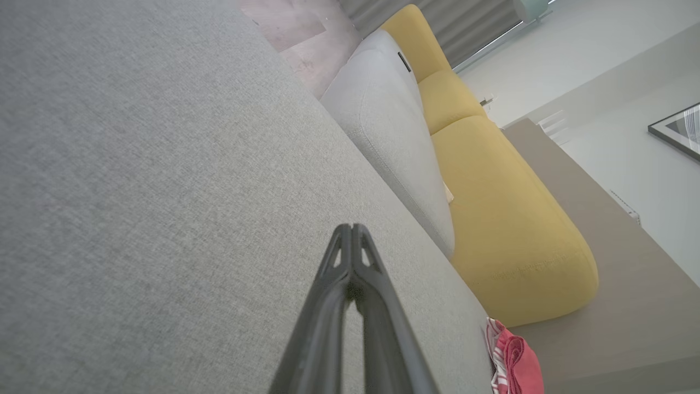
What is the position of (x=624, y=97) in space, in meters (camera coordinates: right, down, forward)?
(1.721, -0.696, 1.577)

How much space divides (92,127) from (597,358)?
3.724 ft

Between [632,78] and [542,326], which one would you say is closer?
[542,326]

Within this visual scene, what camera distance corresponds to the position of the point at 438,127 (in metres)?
1.702

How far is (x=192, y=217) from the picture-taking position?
0.151m

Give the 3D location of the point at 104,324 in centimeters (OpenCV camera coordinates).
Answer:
(-10.1, 4.8, 10.5)

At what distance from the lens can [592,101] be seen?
1618mm

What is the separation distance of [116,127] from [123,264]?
2.94 inches

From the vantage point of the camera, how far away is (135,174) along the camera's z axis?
13.6cm

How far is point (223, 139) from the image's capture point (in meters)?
0.192

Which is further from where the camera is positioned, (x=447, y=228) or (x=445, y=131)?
(x=445, y=131)

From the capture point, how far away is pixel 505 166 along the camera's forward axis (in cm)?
107.8

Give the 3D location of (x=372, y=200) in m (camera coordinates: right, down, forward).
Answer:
(0.030, -0.011, 0.357)

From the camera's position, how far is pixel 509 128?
1751 millimetres

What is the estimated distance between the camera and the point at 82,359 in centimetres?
9.6

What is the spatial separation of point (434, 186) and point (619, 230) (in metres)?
0.712

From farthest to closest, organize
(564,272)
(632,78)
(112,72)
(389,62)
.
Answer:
1. (632,78)
2. (389,62)
3. (564,272)
4. (112,72)

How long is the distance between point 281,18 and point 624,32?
222.0cm

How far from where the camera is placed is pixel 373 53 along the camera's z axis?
1308 millimetres

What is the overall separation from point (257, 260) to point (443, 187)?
98.8 cm

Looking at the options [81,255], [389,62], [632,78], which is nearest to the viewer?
[81,255]

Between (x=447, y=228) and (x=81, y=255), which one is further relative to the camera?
(x=447, y=228)

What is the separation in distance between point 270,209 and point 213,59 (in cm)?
14.5
